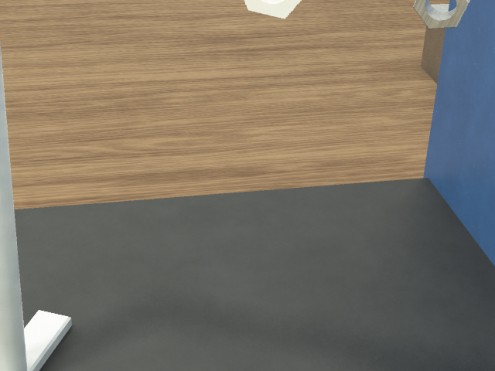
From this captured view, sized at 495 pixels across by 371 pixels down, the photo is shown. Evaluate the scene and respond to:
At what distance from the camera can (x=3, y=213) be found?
700 millimetres

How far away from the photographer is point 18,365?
2.522ft

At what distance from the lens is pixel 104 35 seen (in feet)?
12.12

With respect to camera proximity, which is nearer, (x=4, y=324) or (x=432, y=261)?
(x=4, y=324)

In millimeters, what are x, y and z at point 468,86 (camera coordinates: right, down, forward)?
(214, -95, 987)

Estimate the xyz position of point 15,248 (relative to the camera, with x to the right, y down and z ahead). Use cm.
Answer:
(-16.5, 4.5, 72.3)

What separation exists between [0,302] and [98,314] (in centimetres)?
14.8

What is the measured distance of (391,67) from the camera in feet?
11.65

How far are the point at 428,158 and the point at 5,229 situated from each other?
1.758ft

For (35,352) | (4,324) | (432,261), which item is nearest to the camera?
(4,324)

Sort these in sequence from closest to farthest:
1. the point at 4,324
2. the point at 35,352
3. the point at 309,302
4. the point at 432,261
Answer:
the point at 4,324
the point at 35,352
the point at 309,302
the point at 432,261

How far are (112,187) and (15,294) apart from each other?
6.666ft

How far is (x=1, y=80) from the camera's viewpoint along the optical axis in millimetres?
660

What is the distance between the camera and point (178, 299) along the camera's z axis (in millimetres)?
894

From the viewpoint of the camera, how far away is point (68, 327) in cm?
84.6

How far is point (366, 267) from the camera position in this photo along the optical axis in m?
0.95

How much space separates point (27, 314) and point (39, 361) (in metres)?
0.08

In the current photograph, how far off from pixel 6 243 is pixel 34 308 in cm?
17.5

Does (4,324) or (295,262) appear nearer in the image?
(4,324)

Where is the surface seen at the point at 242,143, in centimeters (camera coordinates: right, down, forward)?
(-1.5, -12.4, 301.4)

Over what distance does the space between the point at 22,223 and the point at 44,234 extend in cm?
3.0

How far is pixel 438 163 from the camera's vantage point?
3.520ft

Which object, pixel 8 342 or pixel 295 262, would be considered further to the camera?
pixel 295 262
